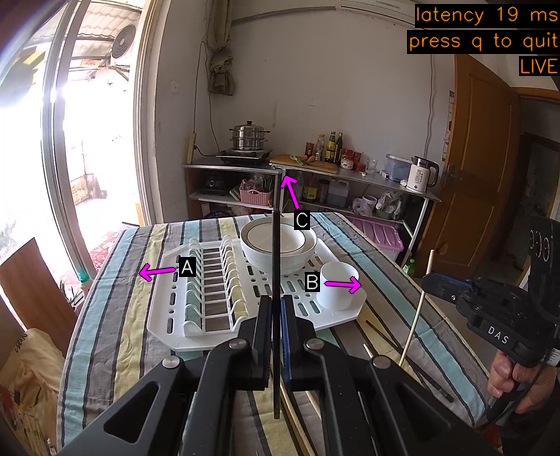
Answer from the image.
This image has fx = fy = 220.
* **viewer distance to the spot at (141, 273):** 40.8 centimetres
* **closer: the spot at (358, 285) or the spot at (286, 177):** the spot at (358, 285)
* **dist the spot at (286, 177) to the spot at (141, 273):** 119.8 centimetres
